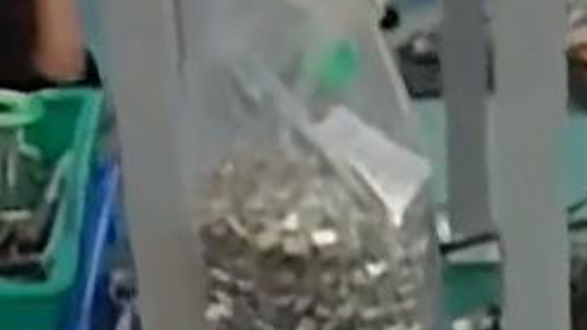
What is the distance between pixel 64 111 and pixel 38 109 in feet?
0.07

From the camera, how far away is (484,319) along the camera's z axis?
85.8 cm

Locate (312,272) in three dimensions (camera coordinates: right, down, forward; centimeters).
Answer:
(0.9, 4.9, 63.1)

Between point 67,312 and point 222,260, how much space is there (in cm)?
15.7

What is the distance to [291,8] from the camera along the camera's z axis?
62.6 cm

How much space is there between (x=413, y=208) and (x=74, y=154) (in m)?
0.46

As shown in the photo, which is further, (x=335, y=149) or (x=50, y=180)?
(x=50, y=180)

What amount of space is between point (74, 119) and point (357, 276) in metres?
0.44

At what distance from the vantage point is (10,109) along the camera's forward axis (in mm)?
1023

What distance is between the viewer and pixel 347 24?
2.196 feet

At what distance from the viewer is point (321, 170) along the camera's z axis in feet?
2.22

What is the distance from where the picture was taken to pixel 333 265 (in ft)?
2.07

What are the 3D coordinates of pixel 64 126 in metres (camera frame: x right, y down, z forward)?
(-0.172, -0.029, 1.036)

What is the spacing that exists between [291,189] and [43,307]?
0.585ft

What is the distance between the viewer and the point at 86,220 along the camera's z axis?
85.5 cm

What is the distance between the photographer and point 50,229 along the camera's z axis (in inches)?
36.19

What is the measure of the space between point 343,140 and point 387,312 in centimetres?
8.8

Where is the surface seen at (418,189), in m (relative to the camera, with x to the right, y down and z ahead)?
(0.063, 0.012, 0.692)

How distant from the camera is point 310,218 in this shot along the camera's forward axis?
64.4 centimetres

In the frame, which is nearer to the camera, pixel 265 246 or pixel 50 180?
pixel 265 246
